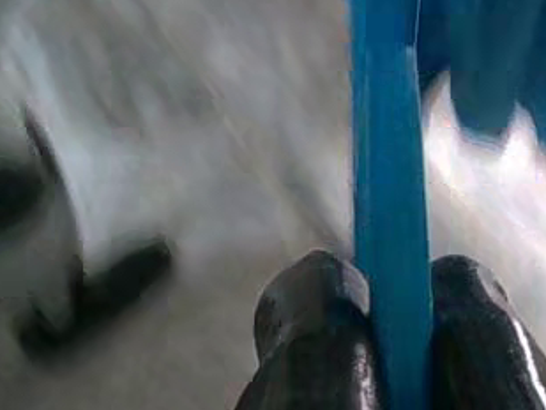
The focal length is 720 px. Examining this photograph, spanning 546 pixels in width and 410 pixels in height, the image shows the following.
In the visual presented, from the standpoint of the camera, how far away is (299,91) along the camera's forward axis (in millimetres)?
866

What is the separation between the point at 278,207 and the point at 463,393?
75.2cm

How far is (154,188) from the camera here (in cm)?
84.0

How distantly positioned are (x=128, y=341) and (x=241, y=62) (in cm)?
35.6

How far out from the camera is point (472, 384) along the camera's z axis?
0.064 m

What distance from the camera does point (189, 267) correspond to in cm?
80.3

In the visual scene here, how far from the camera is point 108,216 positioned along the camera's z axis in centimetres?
83.4

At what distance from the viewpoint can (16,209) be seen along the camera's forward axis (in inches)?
18.87

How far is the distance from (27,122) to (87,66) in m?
0.440

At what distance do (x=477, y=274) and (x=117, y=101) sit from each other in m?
0.835

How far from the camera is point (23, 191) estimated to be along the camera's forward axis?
0.477 meters

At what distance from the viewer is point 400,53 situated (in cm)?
9.9

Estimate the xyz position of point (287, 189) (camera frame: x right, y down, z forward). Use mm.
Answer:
(17, -16, 822)

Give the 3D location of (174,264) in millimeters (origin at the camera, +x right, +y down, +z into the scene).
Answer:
(-109, 67, 806)

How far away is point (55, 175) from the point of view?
1.661ft

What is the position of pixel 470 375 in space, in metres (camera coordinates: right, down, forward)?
(0.019, 0.016, 0.065)

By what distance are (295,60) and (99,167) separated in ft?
0.866

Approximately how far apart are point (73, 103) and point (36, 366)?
31.1 cm
